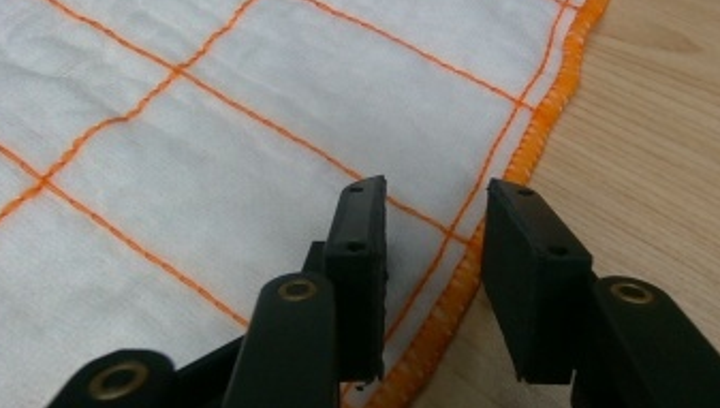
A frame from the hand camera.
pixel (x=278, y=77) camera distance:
13.7 cm
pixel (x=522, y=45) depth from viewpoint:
14.2 cm
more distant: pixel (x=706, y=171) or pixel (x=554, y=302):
pixel (x=706, y=171)
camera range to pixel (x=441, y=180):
12.2 cm
